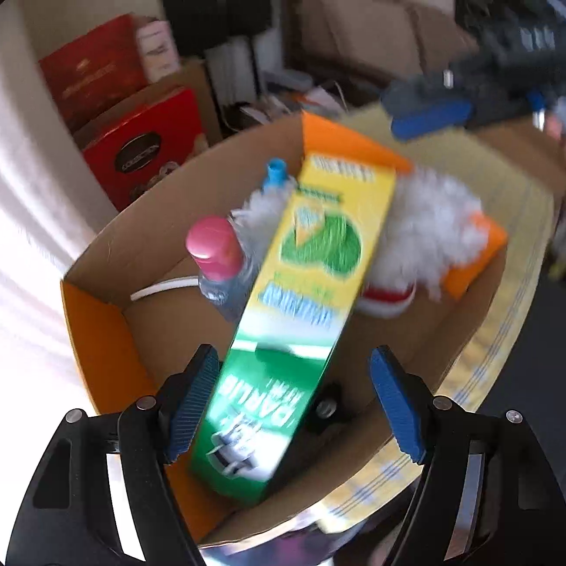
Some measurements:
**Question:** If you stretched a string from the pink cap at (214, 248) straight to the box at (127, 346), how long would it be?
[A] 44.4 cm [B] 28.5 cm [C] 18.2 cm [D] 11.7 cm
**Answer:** C

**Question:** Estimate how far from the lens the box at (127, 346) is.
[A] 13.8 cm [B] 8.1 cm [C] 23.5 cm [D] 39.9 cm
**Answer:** C

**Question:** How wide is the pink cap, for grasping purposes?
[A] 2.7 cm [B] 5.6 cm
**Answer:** A

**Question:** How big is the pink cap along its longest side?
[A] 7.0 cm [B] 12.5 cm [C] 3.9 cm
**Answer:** C

